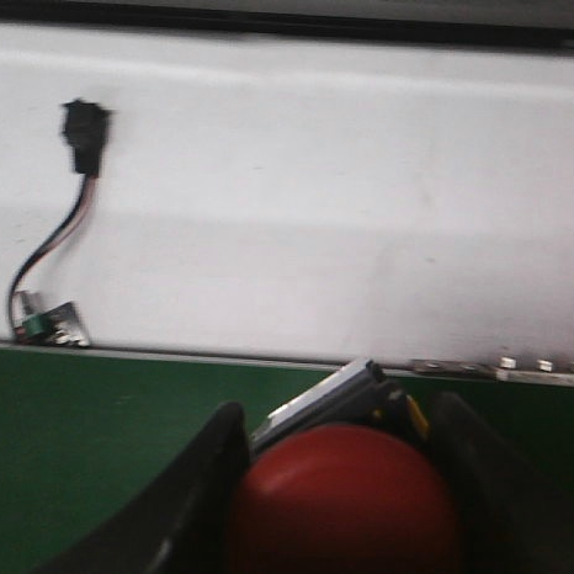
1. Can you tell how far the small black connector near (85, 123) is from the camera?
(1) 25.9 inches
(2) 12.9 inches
(2) 12.9 inches
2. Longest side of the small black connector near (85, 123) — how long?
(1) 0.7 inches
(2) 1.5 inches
(2) 1.5 inches
